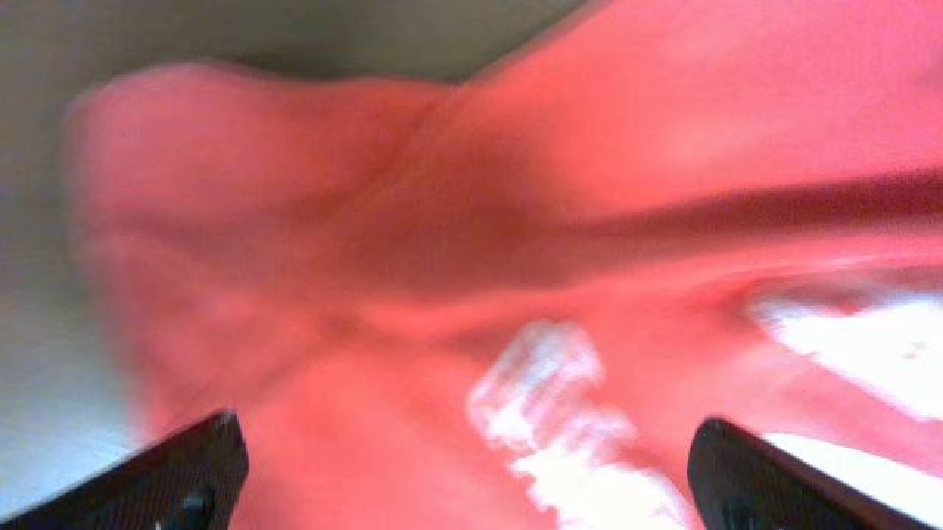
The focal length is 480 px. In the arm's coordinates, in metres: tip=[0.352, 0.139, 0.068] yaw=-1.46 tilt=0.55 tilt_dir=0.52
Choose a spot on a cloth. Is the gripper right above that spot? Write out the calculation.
Cloth: pixel (600, 218)
Where the gripper would land: (519, 375)
Error right in the image: about 0.028 m
Error up in the image: about 0.056 m
Image right, in the arm's axes = (cos(yaw), sin(yaw)) = (cos(-1.46), sin(-1.46)) = (0.111, -0.994)
Image up, in the arm's axes = (-sin(yaw), cos(yaw)) = (0.994, 0.111)
Move = error right * image right + error up * image up = 0.028 * (0.111, -0.994) + 0.056 * (0.994, 0.111) = (0.059, -0.022) m
Goal = tip + move = (0.352, 0.139) + (0.059, -0.022) = (0.411, 0.117) m
Length of the move = sqrt(0.059^2 + (-0.022)^2) = 0.063 m
Lined up (within 0.02 m)? 0.063 >= 0.02, so no
